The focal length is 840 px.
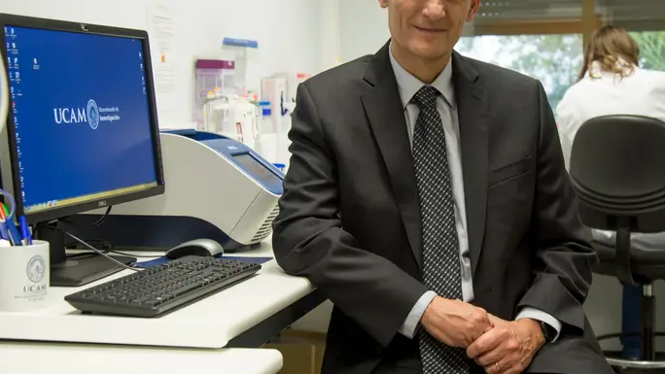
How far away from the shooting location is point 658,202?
8.52 feet

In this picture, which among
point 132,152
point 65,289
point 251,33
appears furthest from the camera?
point 251,33

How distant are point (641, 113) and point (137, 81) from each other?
1978mm

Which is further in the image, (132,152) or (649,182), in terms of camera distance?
(649,182)

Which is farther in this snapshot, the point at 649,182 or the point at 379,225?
the point at 649,182

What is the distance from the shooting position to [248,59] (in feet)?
10.1

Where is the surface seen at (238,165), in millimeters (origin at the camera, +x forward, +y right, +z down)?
(1737, -195, -44)

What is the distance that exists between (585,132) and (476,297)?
1.34 meters

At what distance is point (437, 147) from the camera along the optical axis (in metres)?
1.54

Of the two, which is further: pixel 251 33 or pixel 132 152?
pixel 251 33

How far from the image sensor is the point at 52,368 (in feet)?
3.41

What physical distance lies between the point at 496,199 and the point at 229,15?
65.4 inches

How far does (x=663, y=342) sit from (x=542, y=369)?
2387mm

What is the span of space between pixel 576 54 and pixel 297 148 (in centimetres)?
322

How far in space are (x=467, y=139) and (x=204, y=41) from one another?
1359mm

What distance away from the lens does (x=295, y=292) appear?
139cm

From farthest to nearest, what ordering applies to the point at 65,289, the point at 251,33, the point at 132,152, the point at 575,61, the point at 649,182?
the point at 575,61
the point at 251,33
the point at 649,182
the point at 132,152
the point at 65,289

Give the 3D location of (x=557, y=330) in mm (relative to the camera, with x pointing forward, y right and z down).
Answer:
(1480, 392, 250)

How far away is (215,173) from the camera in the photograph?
173cm

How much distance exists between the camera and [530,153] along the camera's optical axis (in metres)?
1.56

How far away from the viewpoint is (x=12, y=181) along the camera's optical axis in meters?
1.30

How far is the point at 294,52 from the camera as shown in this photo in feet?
12.3

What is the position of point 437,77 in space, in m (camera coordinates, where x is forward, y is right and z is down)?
(1.62, 0.20, -0.21)
